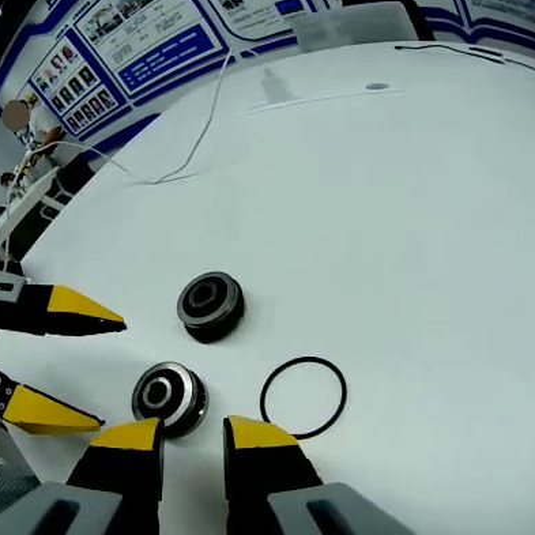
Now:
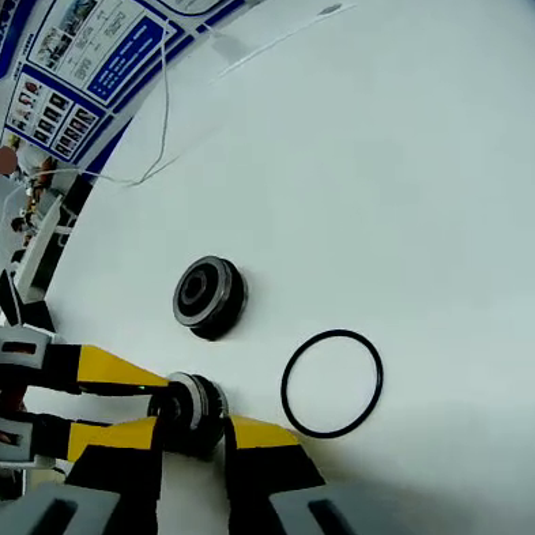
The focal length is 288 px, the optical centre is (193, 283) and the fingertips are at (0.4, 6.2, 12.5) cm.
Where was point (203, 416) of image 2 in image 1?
[188, 409]
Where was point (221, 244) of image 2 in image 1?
[228, 264]
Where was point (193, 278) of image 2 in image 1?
[204, 286]
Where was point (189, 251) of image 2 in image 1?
[196, 261]
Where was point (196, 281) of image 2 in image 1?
[206, 289]
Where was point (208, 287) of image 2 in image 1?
[217, 298]
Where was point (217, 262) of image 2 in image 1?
[227, 279]
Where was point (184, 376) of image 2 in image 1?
[179, 366]
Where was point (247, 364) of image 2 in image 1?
[231, 369]
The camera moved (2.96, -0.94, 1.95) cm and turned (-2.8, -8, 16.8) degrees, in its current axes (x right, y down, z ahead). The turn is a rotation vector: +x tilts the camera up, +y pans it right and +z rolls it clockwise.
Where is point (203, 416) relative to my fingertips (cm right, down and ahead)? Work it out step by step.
In image 1: (188, 409)
Lens distortion: small
With the camera's turn undone = (188, 409) rotated by (2.8, 8, -16.8) degrees = (262, 385)
Shift in x = 262 − 203 = 59 px
Pixels from centre = 262 − 193 = 69 px
Depth = (focal length × move right − pixels from centre × move ahead) / shift = (288 × 2.96 − 69 × 1.95) / 59 = (852.48 − 134.55) / 59 = 717.93 / 59 = 12.2 cm
Right of the camera ≈ 0.5 cm
Down from the camera ≈ 6.1 cm
From the fingertips = (right, down, depth) − fingertips = (0.5, 6.1, 12.2) − (0.4, 6.2, 12.5) = (0.1, -0.1, -0.3) cm
Is that point where the fingertips would close? yes
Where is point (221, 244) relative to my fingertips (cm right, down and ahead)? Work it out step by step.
In image 1: (228, 264)
Lens distortion: small
With the camera's turn undone = (228, 264) rotated by (2.8, 8, -16.8) degrees = (260, 234)
Shift in x = 260 − 221 = 39 px
Pixels from centre = 260 − 193 = 67 px
Depth = (focal length × move right − pixels from centre × move ahead) / shift = (288 × 2.96 − 67 × 1.95) / 39 = (852.48 − 130.65) / 39 = 721.83 / 39 = 18.5 cm
Right of the camera = (x − centre x) × depth / focal length = (221 − 193) × 18.5 / 288 = 1.8 cm
Down from the camera = (y − centre y) × depth / focal length = (244 − 283) × 18.5 / 288 = -2.5 cm
From the fingertips = (right, down, depth) − fingertips = (1.8, -2.5, 18.5) − (0.4, 6.2, 12.5) = (1.4, -8.7, 6.0) cm
Is that point where the fingertips would close? no
